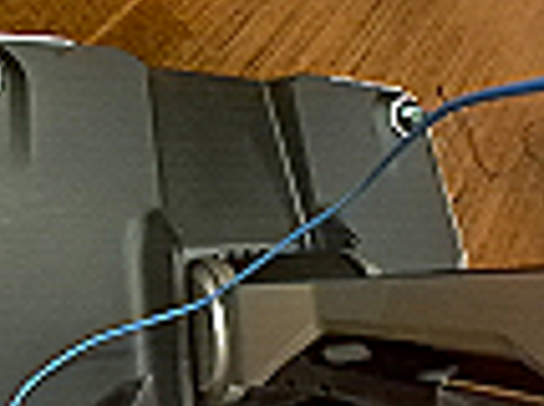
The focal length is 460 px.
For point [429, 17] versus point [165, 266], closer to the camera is point [165, 266].
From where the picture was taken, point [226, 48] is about 35.5in away.
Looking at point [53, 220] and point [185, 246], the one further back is point [185, 246].
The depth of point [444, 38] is 49.2in.
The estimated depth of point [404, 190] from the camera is 25.5in.
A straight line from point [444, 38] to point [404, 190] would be 30.5in long.
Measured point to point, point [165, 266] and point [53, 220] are 4.3in apart.
